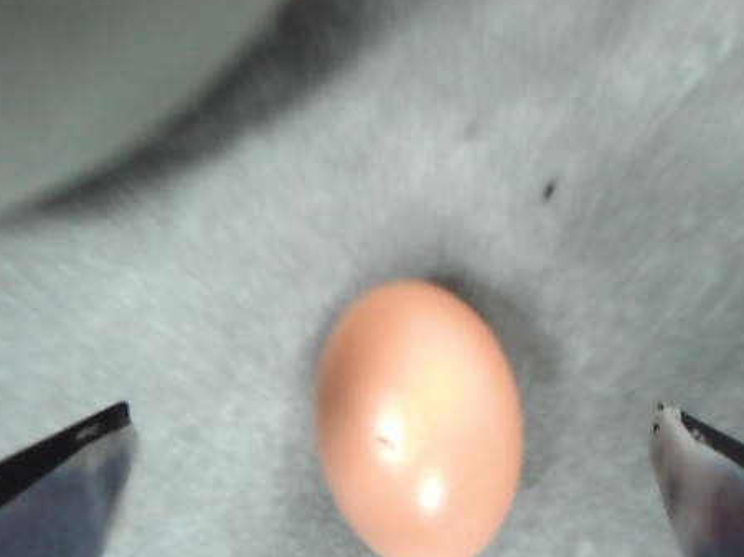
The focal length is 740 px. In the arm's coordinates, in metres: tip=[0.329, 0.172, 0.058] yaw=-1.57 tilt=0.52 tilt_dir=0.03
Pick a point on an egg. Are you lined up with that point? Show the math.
Egg: pixel (419, 421)
Where the gripper would land: (397, 419)
Gap right in the image ≈ 0.005 m
Gap up in the image ≈ 0.000 m
Image right, in the arm's axes = (cos(yaw), sin(yaw)) = (cos(-1.57), sin(-1.57)) = (0.001, -1.000)
Image up, in the arm's axes = (-sin(yaw), cos(yaw)) = (1.000, 0.001)
Move = gap right · image right + gap up · image up = 0.005 · (0.001, -1.000) + 0.000 · (1.000, 0.001) = (0.000, -0.005) m
Goal = tip + move = (0.329, 0.172) + (0.000, -0.005) = (0.329, 0.167) m
Distance to move = √(0.000² + (-0.005)²) = 0.005 m
Lined up (within 0.02 m)? 0.005 < 0.02, so yes
